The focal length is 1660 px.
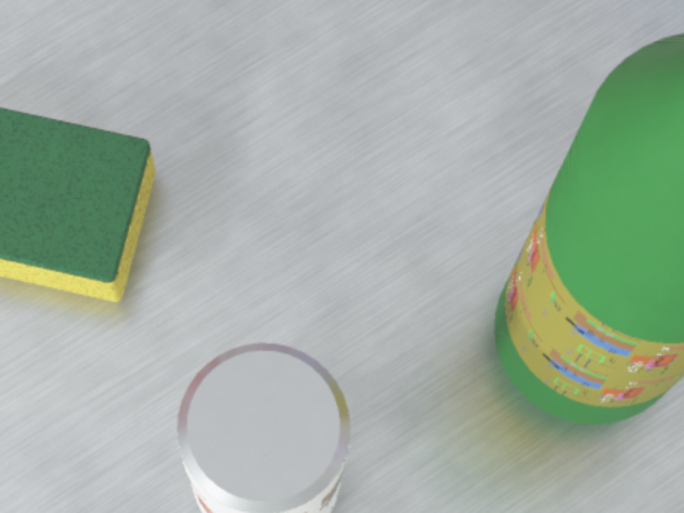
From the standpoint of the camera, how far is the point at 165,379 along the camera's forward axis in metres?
0.755

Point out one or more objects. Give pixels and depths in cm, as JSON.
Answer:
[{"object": "bottle", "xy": [675, 214], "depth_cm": 51.8}, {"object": "can", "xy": [263, 443], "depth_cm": 62.5}, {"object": "sponge", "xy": [23, 197], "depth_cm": 73.8}]

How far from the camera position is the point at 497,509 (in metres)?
0.744

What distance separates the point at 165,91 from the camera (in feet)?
2.610

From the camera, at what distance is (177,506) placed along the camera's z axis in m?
0.739

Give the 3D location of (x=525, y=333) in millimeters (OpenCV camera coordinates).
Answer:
(77, 32, 697)

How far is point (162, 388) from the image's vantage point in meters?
0.754

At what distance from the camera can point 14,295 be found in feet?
2.507

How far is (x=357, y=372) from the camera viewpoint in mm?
759

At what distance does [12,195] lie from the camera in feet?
2.420

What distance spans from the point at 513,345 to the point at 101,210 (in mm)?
191

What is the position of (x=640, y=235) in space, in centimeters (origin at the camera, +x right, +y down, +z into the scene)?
(9.4, -0.7, 53.0)
